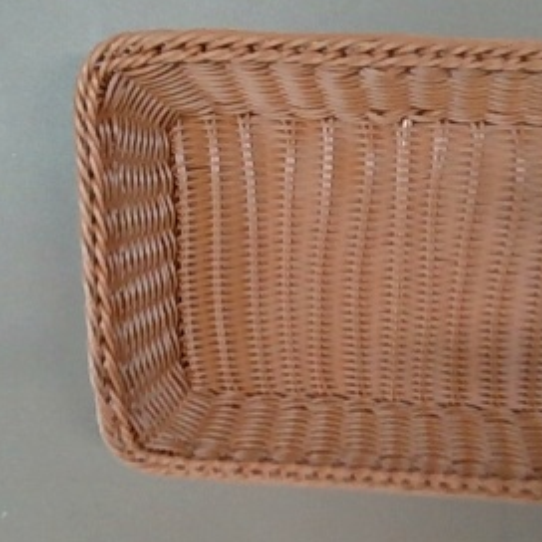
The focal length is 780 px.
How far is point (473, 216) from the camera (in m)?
0.454
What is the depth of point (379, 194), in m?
0.455
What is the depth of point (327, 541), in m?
0.527
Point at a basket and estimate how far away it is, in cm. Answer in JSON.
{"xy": [397, 262], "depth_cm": 46.6}
